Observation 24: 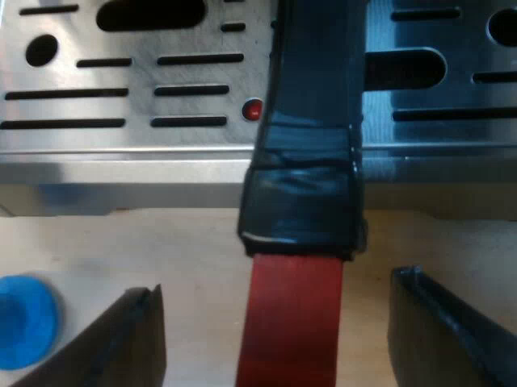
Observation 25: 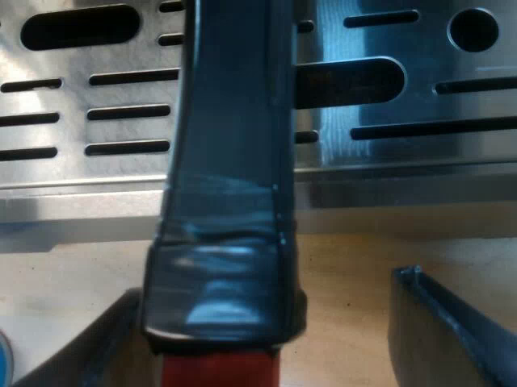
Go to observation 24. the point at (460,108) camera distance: 20.9 centimetres
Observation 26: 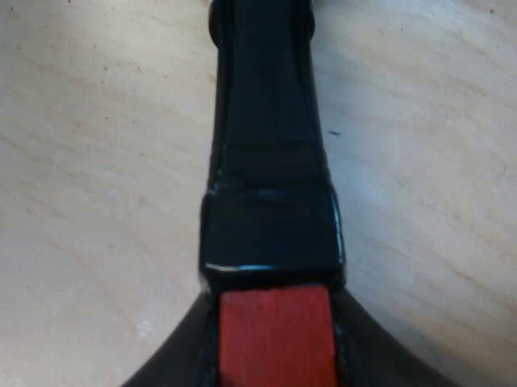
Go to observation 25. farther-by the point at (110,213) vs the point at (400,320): 9.4 centimetres
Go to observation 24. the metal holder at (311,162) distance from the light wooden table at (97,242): 21.1 centimetres
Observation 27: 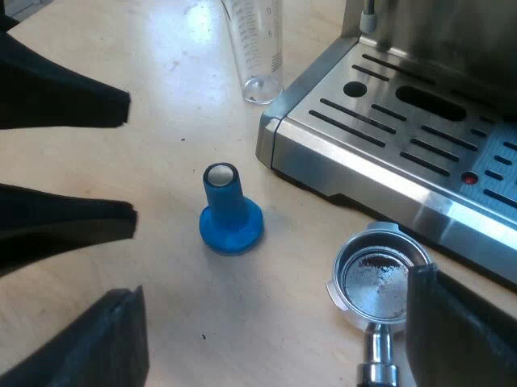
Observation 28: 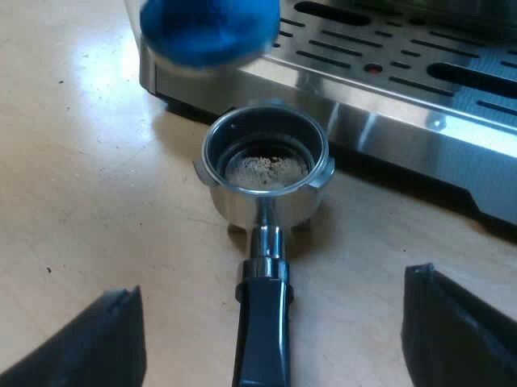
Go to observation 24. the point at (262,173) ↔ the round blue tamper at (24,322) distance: 20.8 centimetres
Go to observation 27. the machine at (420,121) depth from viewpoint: 37.1 centimetres
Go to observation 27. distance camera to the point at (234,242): 37.2 centimetres
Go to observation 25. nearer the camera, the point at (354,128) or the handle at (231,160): the handle at (231,160)
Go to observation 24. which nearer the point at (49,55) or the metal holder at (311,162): the metal holder at (311,162)
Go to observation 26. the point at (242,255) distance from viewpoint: 8.6 centimetres
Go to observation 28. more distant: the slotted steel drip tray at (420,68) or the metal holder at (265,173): the slotted steel drip tray
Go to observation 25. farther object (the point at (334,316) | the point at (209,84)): the point at (334,316)
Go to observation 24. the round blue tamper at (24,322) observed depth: 25.7 centimetres
